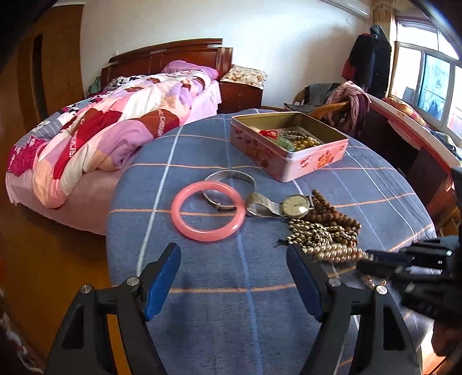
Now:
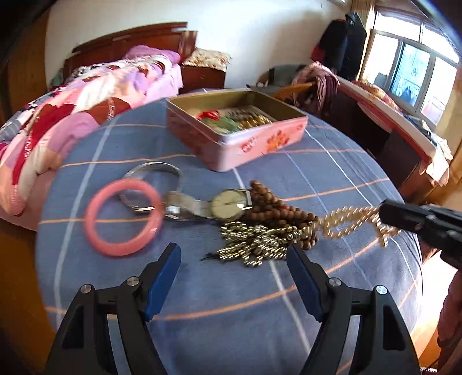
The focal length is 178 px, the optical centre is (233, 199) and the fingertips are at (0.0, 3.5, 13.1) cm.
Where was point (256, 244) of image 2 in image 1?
[316, 238]
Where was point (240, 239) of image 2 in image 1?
[304, 233]
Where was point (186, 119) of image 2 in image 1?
[254, 136]
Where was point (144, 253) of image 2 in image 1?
[229, 240]
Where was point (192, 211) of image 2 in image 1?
[270, 209]
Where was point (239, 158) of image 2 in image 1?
[298, 172]
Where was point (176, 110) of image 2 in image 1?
[244, 127]
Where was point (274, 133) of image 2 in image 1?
[323, 153]
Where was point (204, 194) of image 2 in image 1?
[274, 198]
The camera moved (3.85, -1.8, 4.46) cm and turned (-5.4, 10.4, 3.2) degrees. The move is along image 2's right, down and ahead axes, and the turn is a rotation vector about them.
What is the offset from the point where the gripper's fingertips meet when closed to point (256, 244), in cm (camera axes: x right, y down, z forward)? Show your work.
Match in image 1: (316, 238)
Lens distortion: too large to triangulate
Estimated depth ≈ 13.8 cm
Right of the camera ≈ 1.9 cm
Down from the camera ≈ 3.7 cm
From the fingertips = (right, down, depth) - fingertips = (1.9, 3.7, 13.8) - (0.0, 3.5, 13.1) = (1.9, 0.2, 0.7) cm
Would closing now pinch that exact spot? maybe
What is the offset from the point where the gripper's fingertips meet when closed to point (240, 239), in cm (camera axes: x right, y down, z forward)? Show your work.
Match in image 1: (304, 233)
Lens distortion: too large to triangulate
Estimated depth ≈ 14.2 cm
Right of the camera = (x - centre x) · depth / focal length = (240 - 233) · 14.2 / 178 = 0.6 cm
Down from the camera = (y - centre y) · depth / focal length = (239 - 199) · 14.2 / 178 = 3.2 cm
From the fingertips = (right, down, depth) - fingertips = (0.6, 3.2, 14.2) - (0.0, 3.5, 13.1) = (0.6, -0.3, 1.1) cm
Would closing now pinch that exact spot? maybe
